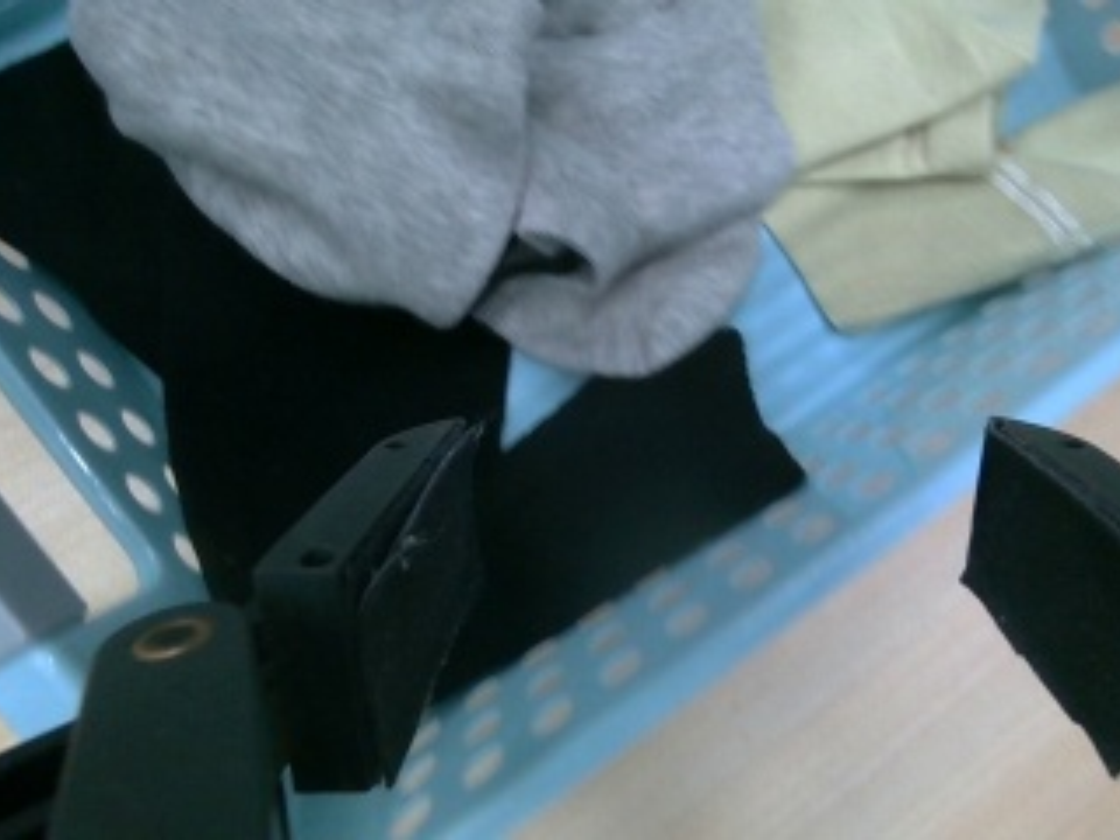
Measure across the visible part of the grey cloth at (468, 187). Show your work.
Real span ≈ 13.5 cm
Endpoints: (183, 187), (778, 187)
Apparent span = 778 − 183 = 595 px
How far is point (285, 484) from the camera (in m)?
0.178
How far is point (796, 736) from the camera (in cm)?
22.2
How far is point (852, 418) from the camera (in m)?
0.193
